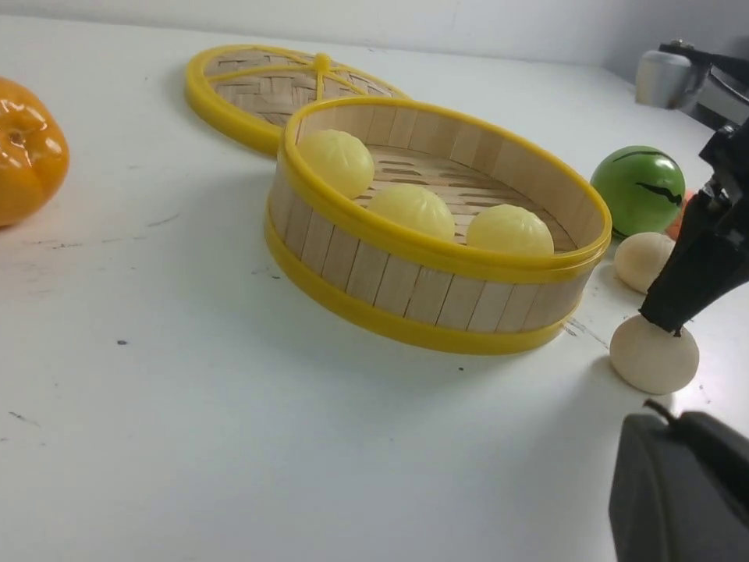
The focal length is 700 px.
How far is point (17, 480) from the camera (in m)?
0.267
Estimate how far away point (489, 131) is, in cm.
54.6
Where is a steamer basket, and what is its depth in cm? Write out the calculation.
Pixel: (449, 297)
Edges: (275, 175), (587, 279)
Apparent span = sqrt((587 - 275)^2 + (279 - 175)^2) = 329 px
Actual span: about 19.9 cm
Distance from the camera = focal length * actual span / apparent span = 700 * 19.9 / 329 = 42.3 cm
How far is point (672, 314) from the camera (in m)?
0.397
